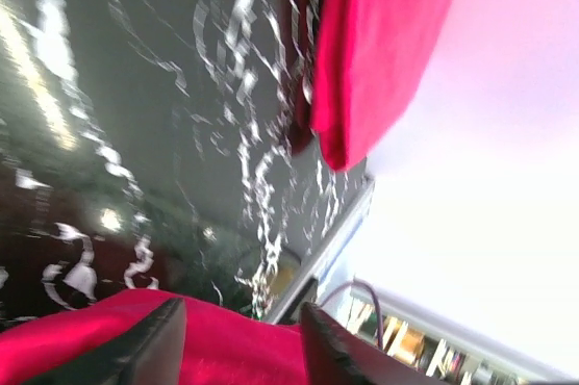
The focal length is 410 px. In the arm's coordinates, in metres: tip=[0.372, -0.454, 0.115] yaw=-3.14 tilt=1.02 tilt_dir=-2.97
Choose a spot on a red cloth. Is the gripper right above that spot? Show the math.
Red cloth: at (376, 42)
Spot straight below the gripper: (69, 218)
Error right in the picture ≈ 0.258 m
Error up in the picture ≈ 0.030 m
Picture right, in the arm's axes = (cos(yaw), sin(yaw)) = (cos(-3.14), sin(-3.14)) = (-1.000, -0.002)
Picture up, in the arm's axes = (-sin(yaw), cos(yaw)) = (0.002, -1.000)
Move = error right · picture right + error up · picture up = 0.258 · (-1.000, -0.002) + 0.030 · (0.002, -1.000) = (-0.258, -0.031) m
Goal = tip + move = (0.372, -0.454) + (-0.258, -0.031) = (0.114, -0.485) m
Length of the move = √((-0.258)² + (-0.031)²) = 0.260 m
Lined up (within 0.02 m)? 0.260 ≥ 0.02, so no
